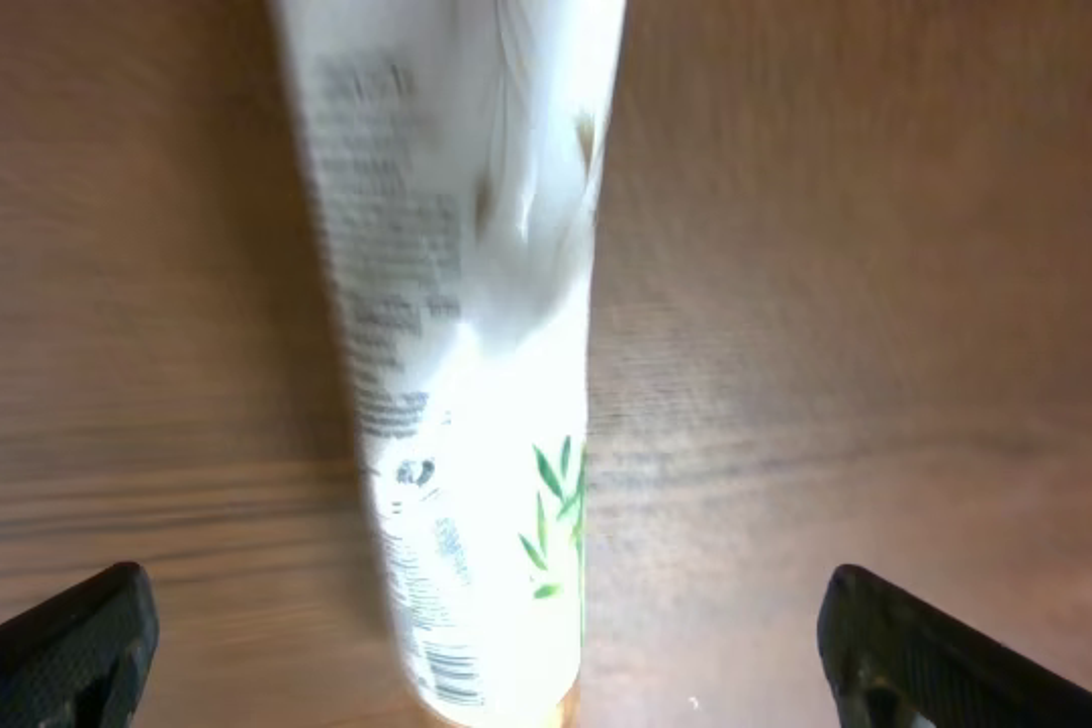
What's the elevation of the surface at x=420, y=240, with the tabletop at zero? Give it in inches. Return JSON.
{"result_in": 1.6}
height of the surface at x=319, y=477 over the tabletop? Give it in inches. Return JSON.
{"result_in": 0.0}
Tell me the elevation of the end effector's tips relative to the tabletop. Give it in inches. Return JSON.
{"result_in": 3.1}
